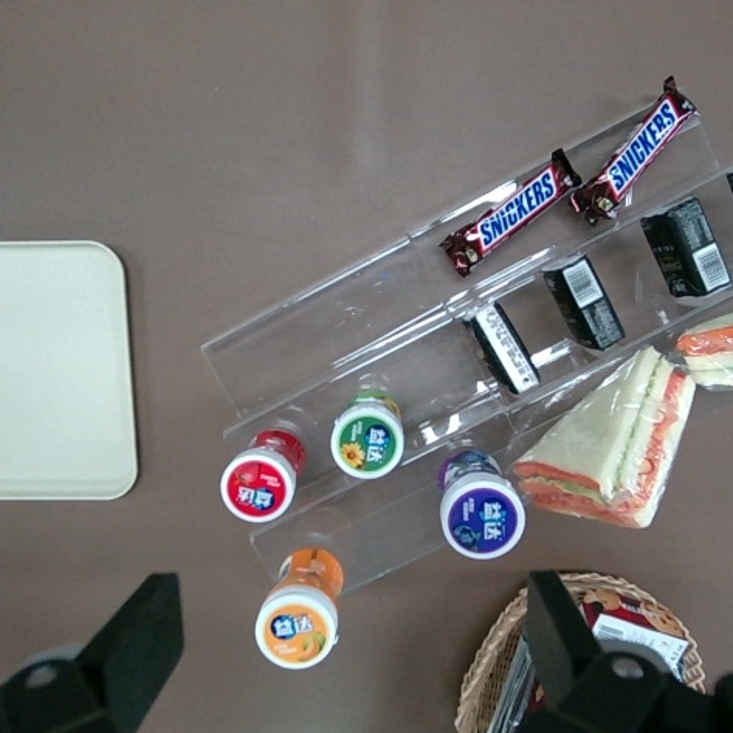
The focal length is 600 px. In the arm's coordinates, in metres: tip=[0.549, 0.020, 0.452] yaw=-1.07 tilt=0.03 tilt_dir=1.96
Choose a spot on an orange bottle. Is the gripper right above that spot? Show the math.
Orange bottle: pixel (299, 615)
Going straight down, the gripper lands at: (402, 369)
Offset right in the image ≈ -0.067 m
Offset up in the image ≈ -0.139 m
Image right, in the arm's axes = (cos(yaw), sin(yaw)) = (cos(-1.07), sin(-1.07)) = (0.480, -0.877)
Image up, in the arm's axes = (-sin(yaw), cos(yaw)) = (0.877, 0.480)
Move = offset right * image right + offset up * image up = -0.067 * (0.480, -0.877) + (-0.139) * (0.877, 0.480) = (-0.154, -0.008) m
New position = tip + move = (0.549, 0.020) + (-0.154, -0.008) = (0.395, 0.012) m
Length of the move = sqrt((-0.154)^2 + (-0.008)^2) = 0.154 m
Lined up (within 0.02 m)? 0.154 >= 0.02, so no
